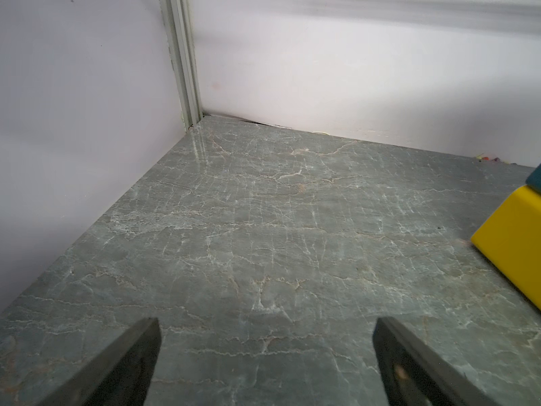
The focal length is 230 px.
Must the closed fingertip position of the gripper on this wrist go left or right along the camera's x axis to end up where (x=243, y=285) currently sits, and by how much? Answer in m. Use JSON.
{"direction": "left", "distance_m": 0.022}

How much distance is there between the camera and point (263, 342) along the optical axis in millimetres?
182

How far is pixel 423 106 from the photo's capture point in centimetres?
38.1

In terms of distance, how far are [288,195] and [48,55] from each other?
0.925 feet

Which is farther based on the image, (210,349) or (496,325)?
(496,325)

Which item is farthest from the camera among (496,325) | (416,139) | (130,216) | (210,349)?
(416,139)

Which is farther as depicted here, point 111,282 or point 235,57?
point 235,57

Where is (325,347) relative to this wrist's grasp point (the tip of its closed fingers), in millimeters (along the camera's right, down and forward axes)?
(46, 57, 86)

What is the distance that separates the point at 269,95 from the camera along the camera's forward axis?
42.0 centimetres

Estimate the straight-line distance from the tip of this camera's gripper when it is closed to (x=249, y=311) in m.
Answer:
0.110

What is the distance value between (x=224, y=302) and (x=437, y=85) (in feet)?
1.394

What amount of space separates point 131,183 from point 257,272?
23.2 cm

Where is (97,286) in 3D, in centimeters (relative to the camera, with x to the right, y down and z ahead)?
(-16.1, 7.2, 20.7)

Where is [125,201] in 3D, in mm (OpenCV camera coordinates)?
(-187, -2, 286)

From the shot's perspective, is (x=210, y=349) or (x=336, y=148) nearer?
(x=210, y=349)

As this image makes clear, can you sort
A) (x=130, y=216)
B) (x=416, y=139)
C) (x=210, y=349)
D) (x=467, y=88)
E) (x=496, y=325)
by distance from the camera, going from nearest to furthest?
(x=210, y=349) < (x=496, y=325) < (x=130, y=216) < (x=467, y=88) < (x=416, y=139)

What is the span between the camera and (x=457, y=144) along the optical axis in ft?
1.322

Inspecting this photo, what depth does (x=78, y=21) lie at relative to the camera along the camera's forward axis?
230mm

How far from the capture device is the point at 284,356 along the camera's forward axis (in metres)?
0.176

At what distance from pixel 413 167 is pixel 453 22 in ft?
0.616

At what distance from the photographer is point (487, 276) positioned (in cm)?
23.4

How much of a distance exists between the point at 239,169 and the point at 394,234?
217 millimetres

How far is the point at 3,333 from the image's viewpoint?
178 mm

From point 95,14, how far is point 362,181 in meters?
0.379

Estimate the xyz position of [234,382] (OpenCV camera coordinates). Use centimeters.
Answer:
(-2.6, 12.0, 16.3)

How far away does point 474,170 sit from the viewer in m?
0.366

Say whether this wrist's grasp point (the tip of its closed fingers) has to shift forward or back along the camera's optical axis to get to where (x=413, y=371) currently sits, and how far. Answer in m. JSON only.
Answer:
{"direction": "back", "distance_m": 0.026}
